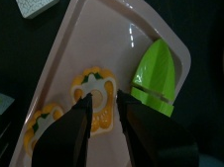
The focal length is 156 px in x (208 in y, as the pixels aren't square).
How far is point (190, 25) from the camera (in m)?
0.191
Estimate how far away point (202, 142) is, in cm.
22.0
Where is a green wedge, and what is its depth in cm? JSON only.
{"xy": [156, 78], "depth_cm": 16.2}
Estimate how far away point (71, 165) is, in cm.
7.0
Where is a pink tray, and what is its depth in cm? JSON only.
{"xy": [108, 35], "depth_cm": 18.3}
